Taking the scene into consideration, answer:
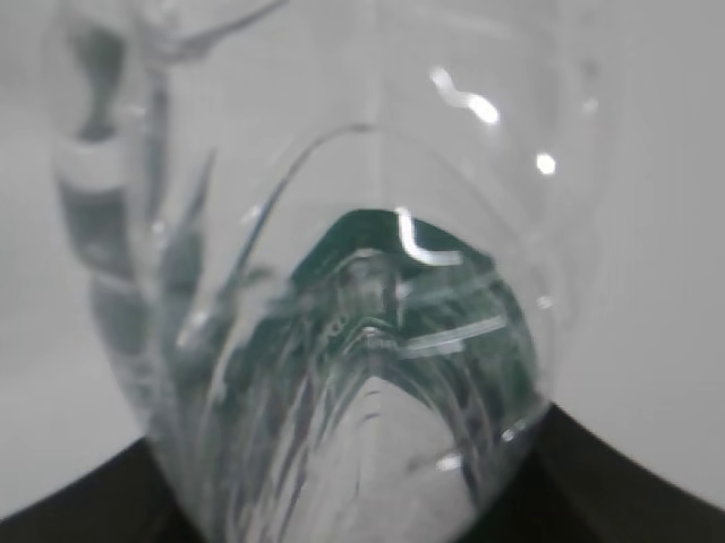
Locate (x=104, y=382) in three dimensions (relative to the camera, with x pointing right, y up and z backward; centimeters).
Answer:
(-12.6, -6.4, -27.0)

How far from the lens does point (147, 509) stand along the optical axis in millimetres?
64

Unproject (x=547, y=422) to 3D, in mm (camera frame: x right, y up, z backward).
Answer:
(29, -27, -88)

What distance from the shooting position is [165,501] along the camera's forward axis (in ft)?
0.217

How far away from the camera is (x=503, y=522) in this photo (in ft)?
0.297

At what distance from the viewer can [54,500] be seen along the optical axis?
0.067m

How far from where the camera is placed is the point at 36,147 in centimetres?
21.4

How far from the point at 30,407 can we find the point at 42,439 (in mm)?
19

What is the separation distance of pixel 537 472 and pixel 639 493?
0.012 metres

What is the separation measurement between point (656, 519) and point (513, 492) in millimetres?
27

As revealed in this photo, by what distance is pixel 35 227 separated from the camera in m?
0.217

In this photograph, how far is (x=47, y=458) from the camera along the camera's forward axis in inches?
9.49

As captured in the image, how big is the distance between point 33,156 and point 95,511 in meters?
0.189

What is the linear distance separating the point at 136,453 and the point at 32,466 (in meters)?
0.198

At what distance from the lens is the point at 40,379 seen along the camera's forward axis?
23.0 cm

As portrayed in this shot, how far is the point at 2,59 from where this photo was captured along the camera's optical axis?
0.201 m

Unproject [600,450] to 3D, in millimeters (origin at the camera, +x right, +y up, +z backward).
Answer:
(32, -28, -77)
